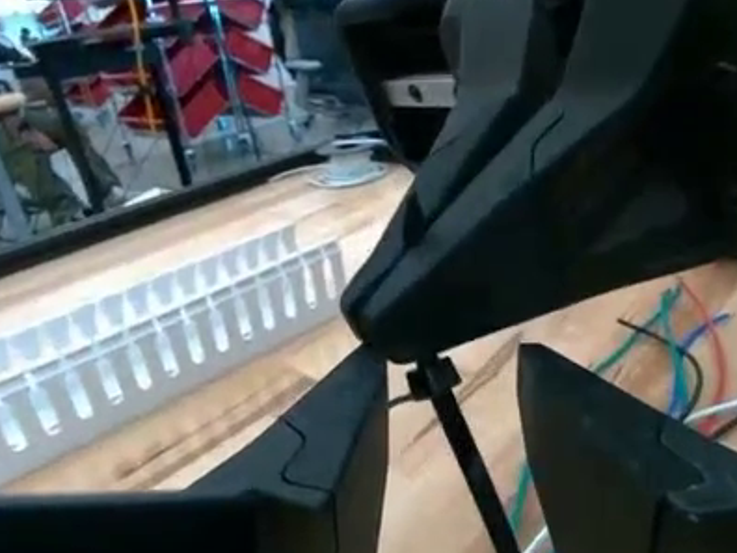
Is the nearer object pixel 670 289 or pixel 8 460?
pixel 8 460

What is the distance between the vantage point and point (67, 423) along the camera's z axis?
28.2 centimetres

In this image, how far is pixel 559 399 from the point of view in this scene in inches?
3.28

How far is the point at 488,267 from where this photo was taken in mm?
99

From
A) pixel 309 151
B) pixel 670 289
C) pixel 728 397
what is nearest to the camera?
pixel 728 397

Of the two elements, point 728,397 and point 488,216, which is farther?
point 728,397

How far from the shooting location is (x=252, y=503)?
0.117 ft

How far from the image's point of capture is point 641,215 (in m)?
0.112

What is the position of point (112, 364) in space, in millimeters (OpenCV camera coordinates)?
(-119, 41, 288)

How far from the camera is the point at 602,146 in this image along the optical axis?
0.100m

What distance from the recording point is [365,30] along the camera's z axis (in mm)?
180

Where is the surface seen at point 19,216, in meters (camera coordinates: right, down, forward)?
(-1.394, -0.240, 2.486)

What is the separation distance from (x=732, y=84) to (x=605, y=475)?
0.234 feet

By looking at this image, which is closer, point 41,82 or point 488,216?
point 488,216

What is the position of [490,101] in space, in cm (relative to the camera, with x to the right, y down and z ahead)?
(2.4, -3.5, 11.8)

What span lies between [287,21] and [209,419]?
3160 mm

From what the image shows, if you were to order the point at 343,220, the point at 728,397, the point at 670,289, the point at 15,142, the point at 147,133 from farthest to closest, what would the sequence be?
the point at 147,133, the point at 15,142, the point at 343,220, the point at 670,289, the point at 728,397

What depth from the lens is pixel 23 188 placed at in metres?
2.563

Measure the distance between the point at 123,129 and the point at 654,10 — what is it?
10.652ft

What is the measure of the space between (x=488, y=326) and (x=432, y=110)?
10.2 centimetres

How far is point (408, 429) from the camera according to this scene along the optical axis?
0.858 feet

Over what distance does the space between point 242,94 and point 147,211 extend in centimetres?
288.6

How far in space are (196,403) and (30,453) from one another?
0.238 ft
